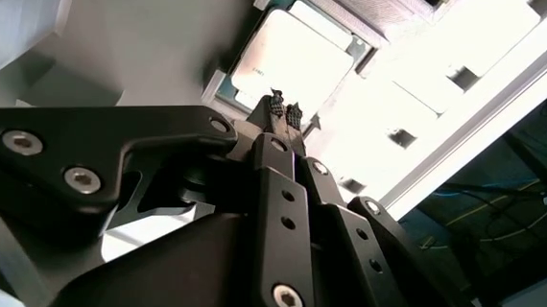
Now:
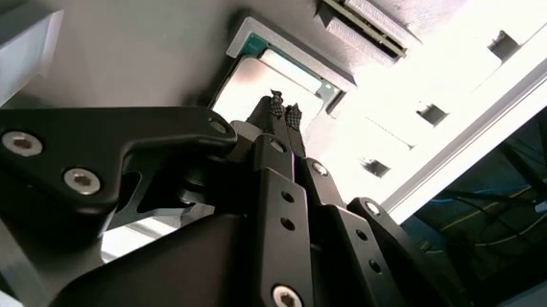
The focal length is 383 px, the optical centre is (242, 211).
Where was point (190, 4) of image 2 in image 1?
out of view
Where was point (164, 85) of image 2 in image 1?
[184, 44]
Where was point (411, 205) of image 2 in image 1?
[437, 178]
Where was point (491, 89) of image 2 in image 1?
[529, 49]
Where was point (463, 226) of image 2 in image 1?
[467, 221]
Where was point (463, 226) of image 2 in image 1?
[468, 221]
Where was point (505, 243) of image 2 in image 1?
[510, 238]
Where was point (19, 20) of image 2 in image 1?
out of view
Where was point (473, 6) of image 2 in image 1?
out of view
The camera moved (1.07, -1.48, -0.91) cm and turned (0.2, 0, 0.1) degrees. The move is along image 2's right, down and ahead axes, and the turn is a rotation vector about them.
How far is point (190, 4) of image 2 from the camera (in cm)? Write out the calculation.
Same point in image 1: out of view, so can't triangulate
Depth ≈ 15.4 cm
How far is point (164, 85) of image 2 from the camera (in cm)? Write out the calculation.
Same point in image 1: (184, 44)
Lens distortion: small
Corrected for the turn = (184, 44) rotated by (-0.2, 0, -0.1) degrees = (184, 46)
Shift in y = 46 − 85 = -39 px
Pixels from centre = 46 − 211 = -165 px
Depth = (focal length × move down − pixels from centre × move ahead) ÷ shift = (383 × (-1.48) − (-165) × (-0.91)) ÷ (-39) = (-566.84 − 150.15) ÷ (-39) = -716.99 ÷ (-39) = 18.4 cm
